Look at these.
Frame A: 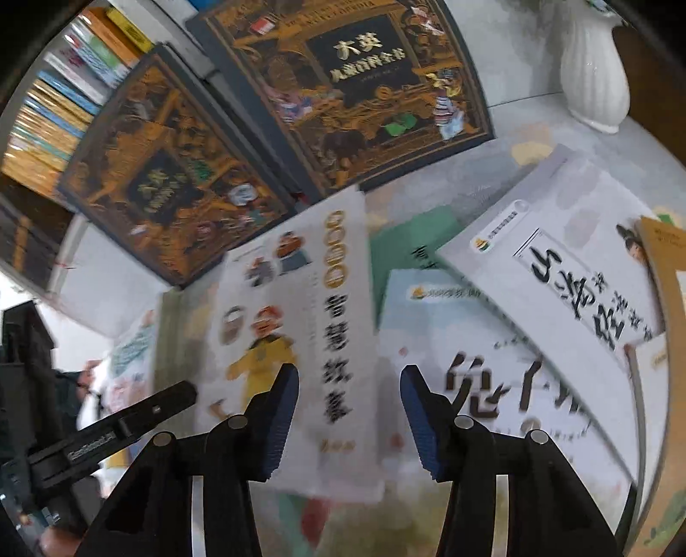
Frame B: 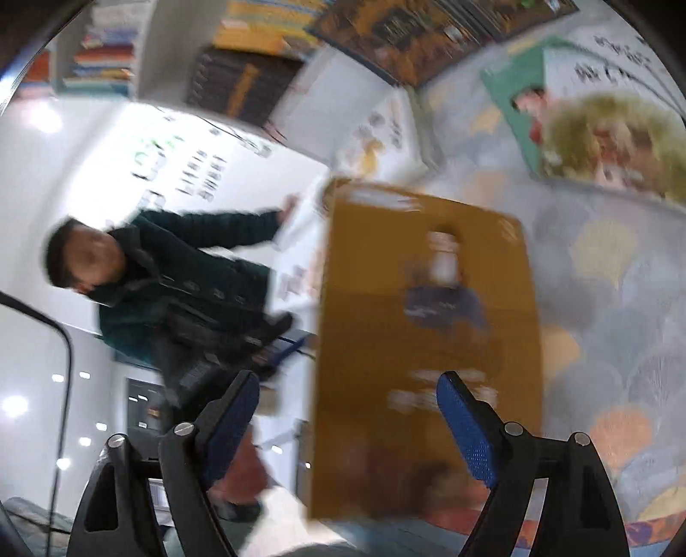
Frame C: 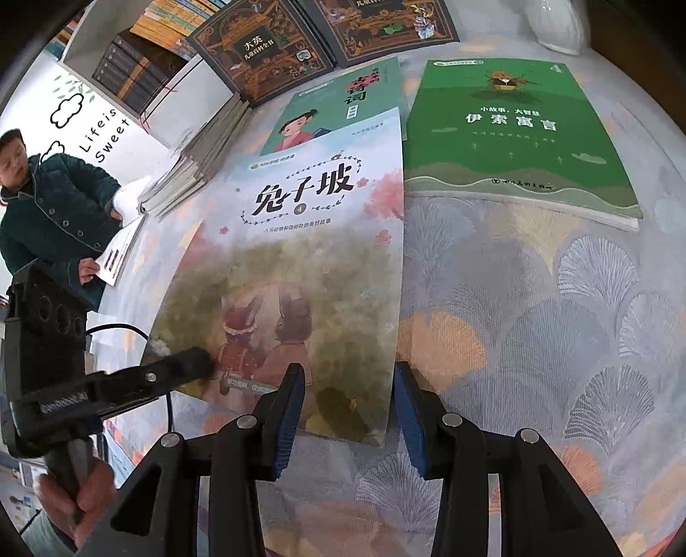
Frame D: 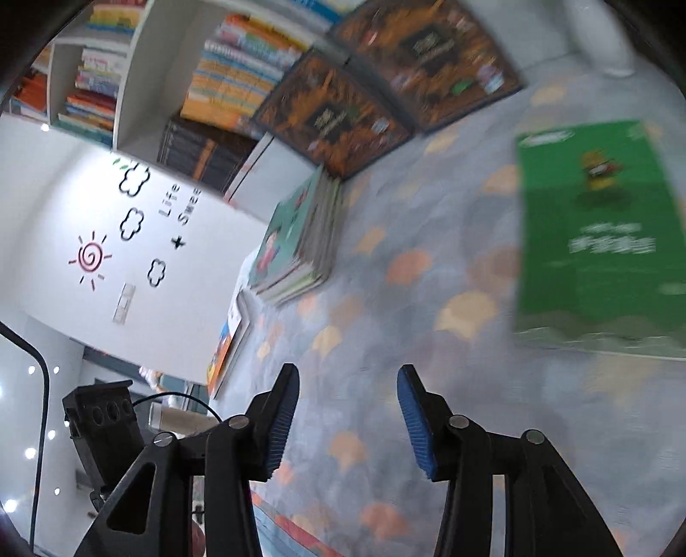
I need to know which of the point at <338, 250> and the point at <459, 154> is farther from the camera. point at <338, 250>
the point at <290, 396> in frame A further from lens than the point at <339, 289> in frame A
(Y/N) N
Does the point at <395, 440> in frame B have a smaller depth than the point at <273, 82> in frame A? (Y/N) Y
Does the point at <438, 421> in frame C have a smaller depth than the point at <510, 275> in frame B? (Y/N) Y
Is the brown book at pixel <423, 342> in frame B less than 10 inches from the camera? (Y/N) Y
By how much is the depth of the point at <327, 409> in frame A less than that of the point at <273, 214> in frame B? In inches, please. 23.7
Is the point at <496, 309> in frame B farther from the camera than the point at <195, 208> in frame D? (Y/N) N
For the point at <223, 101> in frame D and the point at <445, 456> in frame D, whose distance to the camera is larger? point at <223, 101> in frame D
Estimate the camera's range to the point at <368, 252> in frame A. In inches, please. 6.8
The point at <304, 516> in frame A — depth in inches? 4.5
